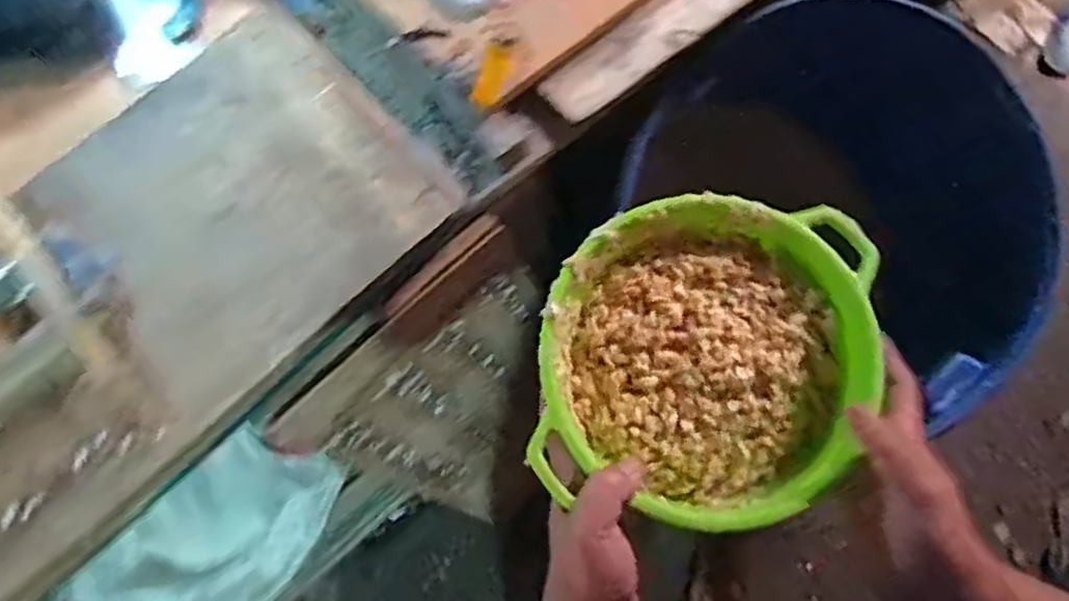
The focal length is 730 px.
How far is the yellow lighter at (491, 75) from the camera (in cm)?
73.2
